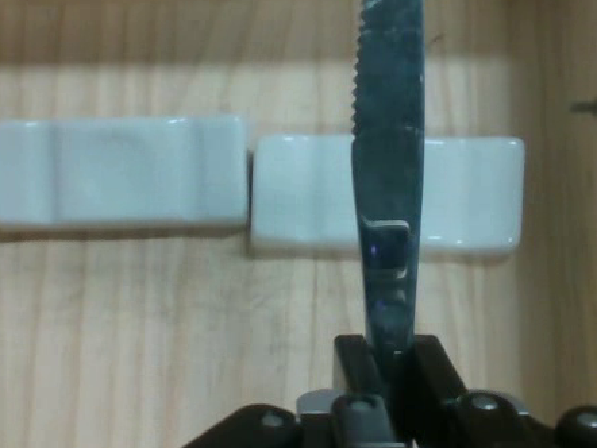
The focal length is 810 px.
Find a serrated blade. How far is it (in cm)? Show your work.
Pixel: (389, 80)
Opposite edges: (354, 140), (423, 142)
Span in pixels = sqrt((423 - 354)^2 + (142 - 140)^2) = 69 px
Physical span: about 1.4 cm
Distance from the camera = focal length * physical span / span in pixels = 810 * 1.4 / 69 = 16.4 cm
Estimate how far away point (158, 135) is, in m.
0.34
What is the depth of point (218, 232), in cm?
34.7
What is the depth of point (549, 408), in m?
0.32
